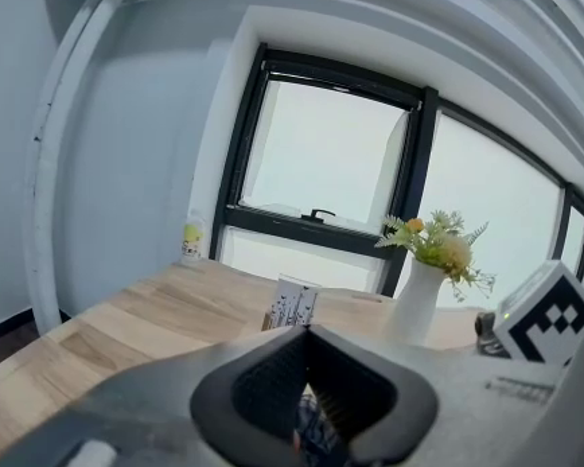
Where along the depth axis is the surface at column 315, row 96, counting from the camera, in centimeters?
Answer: Estimated at 88.9cm.
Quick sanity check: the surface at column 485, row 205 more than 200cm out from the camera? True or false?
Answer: False.
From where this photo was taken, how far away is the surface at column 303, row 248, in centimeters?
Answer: Approximately 101.4cm.
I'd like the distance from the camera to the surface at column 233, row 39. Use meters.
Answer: 0.562m or so.
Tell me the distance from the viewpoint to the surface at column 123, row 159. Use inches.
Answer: The surface at column 123, row 159 sits about 26.1in away.
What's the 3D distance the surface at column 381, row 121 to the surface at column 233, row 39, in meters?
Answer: It's about 0.779m.
